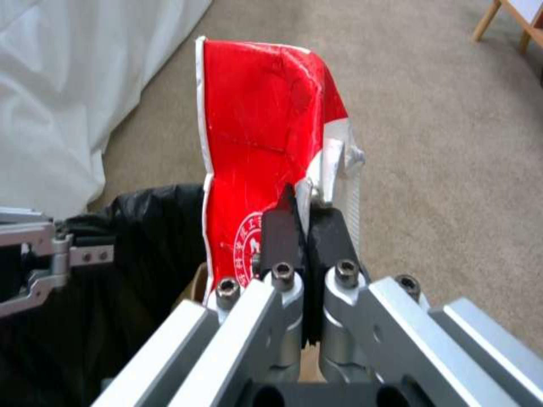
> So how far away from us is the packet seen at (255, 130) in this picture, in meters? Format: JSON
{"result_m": 0.136}
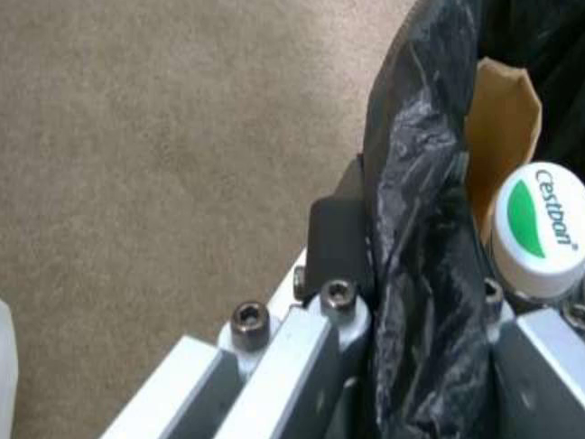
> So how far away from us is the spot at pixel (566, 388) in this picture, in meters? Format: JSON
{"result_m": 0.065}
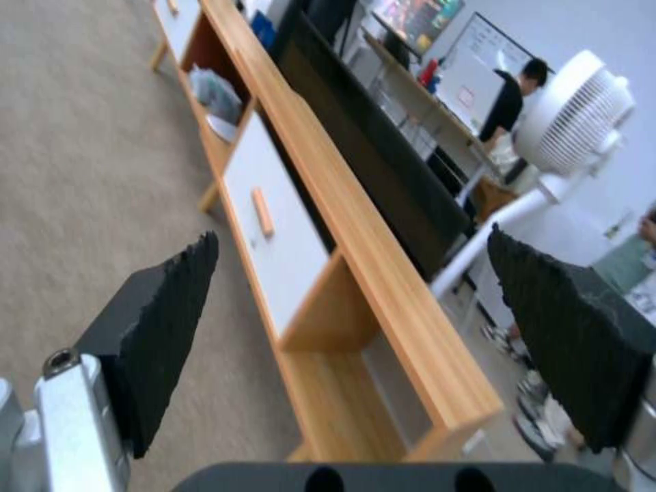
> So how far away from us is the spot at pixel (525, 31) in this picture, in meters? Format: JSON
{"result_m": 3.349}
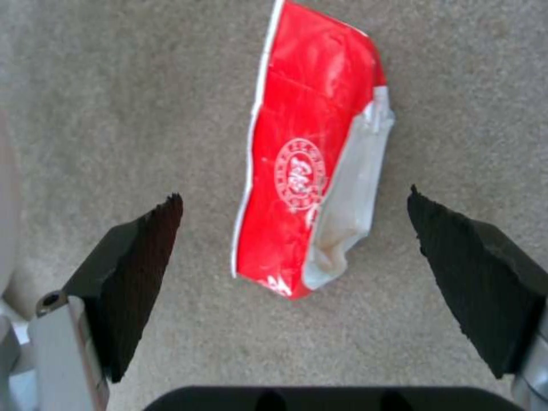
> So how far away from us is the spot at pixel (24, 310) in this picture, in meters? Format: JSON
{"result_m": 0.349}
